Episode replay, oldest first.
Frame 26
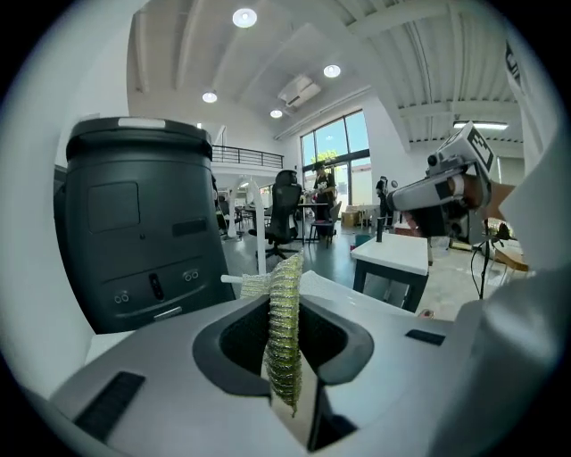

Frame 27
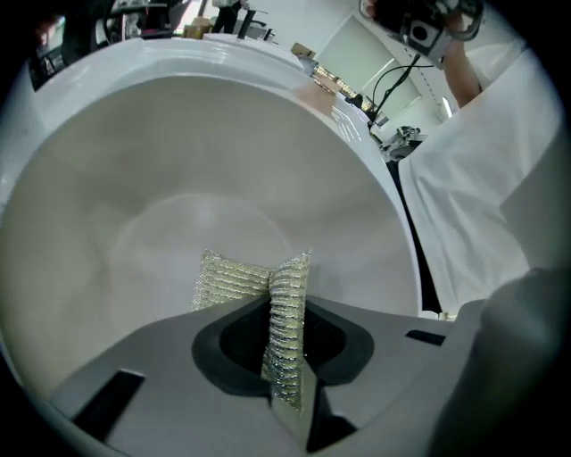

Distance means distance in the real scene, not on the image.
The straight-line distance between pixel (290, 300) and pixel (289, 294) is 0.4 cm.
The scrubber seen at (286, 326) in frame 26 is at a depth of 8.5 cm.
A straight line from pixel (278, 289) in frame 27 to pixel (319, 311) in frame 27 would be 3.1 cm long.
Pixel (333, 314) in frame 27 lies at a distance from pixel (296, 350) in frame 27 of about 4.4 cm.
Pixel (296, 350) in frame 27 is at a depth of 7.8 cm.
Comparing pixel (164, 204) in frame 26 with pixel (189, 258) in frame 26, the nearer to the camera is pixel (164, 204) in frame 26.
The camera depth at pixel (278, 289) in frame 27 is 9.0 cm.
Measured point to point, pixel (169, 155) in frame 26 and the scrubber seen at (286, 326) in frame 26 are 48.4 cm apart.
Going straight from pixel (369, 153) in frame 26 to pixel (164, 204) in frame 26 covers 553.1 cm.
